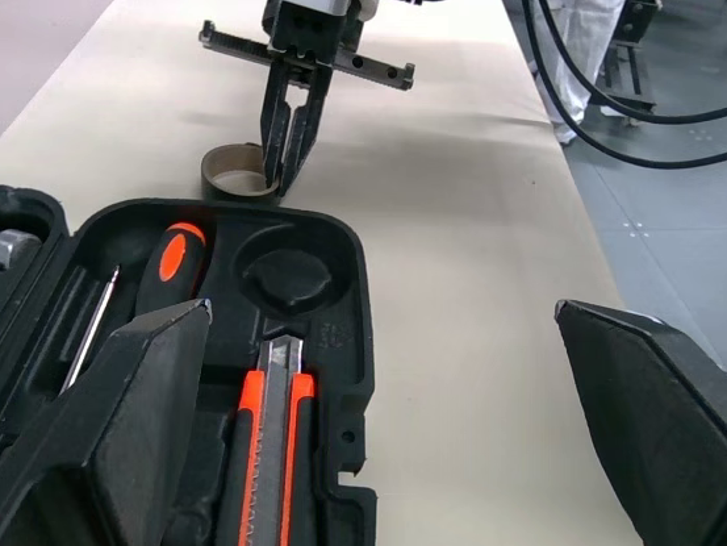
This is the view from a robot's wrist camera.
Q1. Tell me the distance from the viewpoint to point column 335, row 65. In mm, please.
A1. 276 mm

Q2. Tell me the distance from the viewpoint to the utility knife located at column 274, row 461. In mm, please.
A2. 180 mm

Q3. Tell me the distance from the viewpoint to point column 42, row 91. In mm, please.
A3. 365 mm

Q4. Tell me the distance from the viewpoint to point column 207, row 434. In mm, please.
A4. 186 mm

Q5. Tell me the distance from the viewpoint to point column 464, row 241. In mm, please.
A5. 296 mm

